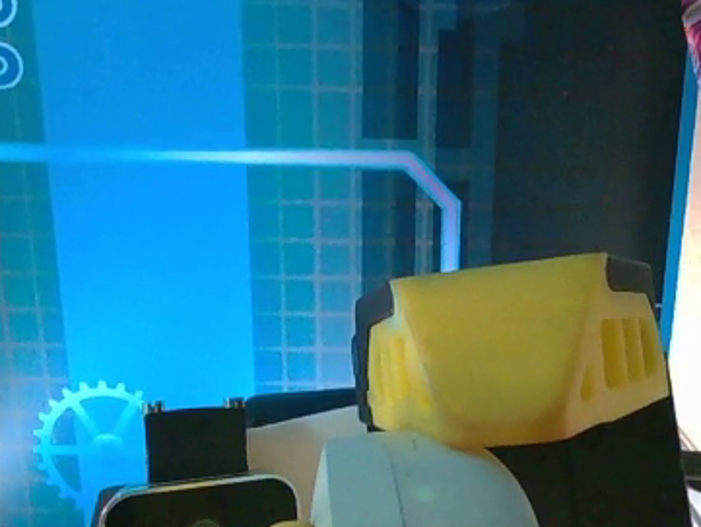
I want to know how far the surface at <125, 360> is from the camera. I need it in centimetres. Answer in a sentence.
That's 80.0 centimetres.
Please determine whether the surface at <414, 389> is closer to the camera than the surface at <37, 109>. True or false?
true
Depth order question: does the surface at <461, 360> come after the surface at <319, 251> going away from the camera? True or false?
false
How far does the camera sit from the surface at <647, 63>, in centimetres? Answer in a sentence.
Its depth is about 69.5 centimetres.
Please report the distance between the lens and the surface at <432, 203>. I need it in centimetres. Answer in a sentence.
That's 73.9 centimetres.
